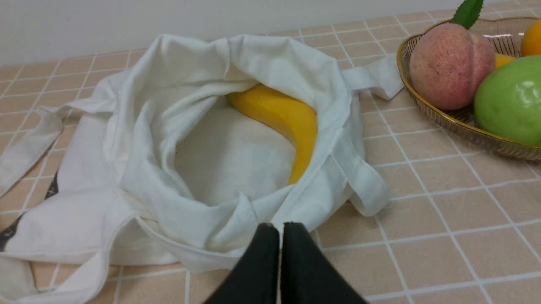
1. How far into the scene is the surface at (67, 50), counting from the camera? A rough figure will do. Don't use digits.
Fifty-three centimetres.
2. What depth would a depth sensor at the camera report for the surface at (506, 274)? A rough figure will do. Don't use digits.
Twenty-six centimetres.
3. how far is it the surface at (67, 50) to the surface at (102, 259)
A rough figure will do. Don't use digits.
Forty centimetres.
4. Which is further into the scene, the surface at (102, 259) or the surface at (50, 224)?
The surface at (50, 224).
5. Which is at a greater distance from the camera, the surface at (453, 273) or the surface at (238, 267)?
The surface at (453, 273).
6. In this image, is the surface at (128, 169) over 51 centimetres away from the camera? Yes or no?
No.
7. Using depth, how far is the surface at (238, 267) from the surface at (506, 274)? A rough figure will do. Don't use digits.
Twenty-four centimetres.
